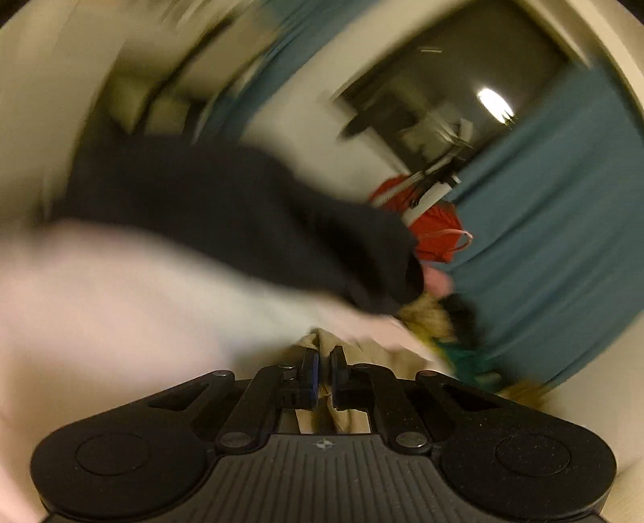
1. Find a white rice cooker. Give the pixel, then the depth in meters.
The camera can't see the white rice cooker from here.
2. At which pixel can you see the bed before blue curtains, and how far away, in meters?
543,241, 1.30 m
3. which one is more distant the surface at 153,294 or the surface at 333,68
I think the surface at 333,68.
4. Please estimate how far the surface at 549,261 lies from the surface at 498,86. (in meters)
roughly 1.07 m
